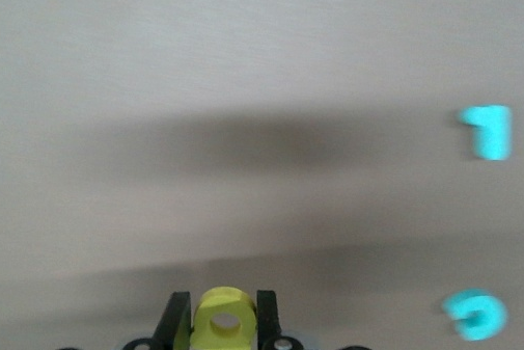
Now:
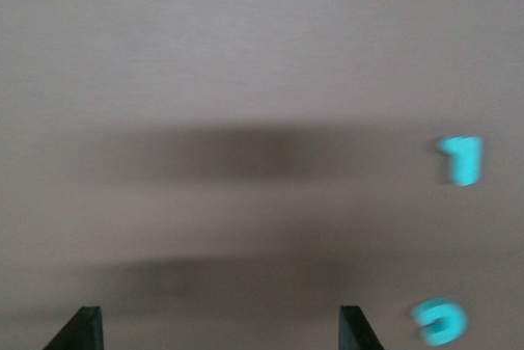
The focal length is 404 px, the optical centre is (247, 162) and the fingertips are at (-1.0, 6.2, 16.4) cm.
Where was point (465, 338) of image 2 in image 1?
[505, 331]
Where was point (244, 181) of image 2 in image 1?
[245, 174]
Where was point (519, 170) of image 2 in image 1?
out of view
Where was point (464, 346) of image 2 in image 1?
[505, 340]
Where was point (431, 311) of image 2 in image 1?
[465, 303]
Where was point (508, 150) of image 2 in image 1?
out of view
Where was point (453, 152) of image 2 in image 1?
[478, 123]
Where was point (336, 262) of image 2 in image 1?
[355, 255]
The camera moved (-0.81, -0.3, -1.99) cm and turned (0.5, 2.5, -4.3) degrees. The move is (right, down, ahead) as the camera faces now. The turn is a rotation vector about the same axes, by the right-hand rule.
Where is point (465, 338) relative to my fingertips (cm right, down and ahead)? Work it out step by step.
Same point in image 1: (505, 331)
Lens distortion: small
Without the rotation = (505, 331) rotated by (-0.5, -2.5, 4.3) degrees = (469, 349)
Disparity in y = 349 - 338 = 11 px
Pixels from centre = 349 - 162 = 187 px
Depth = (focal length * move down - pixels from centre * move ahead) / disparity = (404 * (-0.3) - 187 * (-1.99)) / 11 = (-121.2 - (-372.13)) / 11 = 250.93 / 11 = 22.8 cm
Right of the camera ≈ 12.5 cm
Down from the camera ≈ 10.0 cm
From the fingertips = (right, down, depth) - fingertips = (12.5, 10.0, 22.8) - (-1.0, 6.2, 16.4) = (13.5, 3.8, 6.4) cm
Would closing now pinch that exact spot? no
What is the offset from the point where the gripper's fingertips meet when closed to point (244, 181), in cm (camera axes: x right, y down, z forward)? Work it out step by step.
Same point in image 1: (245, 174)
Lens distortion: small
Without the rotation = (245, 174) rotated by (-0.5, -2.5, 4.3) degrees = (226, 177)
Disparity in x = 226 - 244 = -18 px
Pixels from centre = 226 - 247 = -21 px
Depth = (focal length * move right - pixels from centre * move ahead) / disparity = (404 * (-0.81) - (-21) * (-1.99)) / (-18) = (-327.24 - 41.79) / (-18) = -369.03 / (-18) = 20.5 cm
Right of the camera = (x - centre x) * depth / focal length = (244 - 247) * 20.5 / 404 = -0.2 cm
Down from the camera = (y - centre y) * depth / focal length = (181 - 162) * 20.5 / 404 = 1.0 cm
From the fingertips = (right, down, depth) - fingertips = (-0.2, 1.0, 20.5) - (-1.0, 6.2, 16.4) = (0.8, -5.2, 4.1) cm
Would closing now pinch that exact spot? no
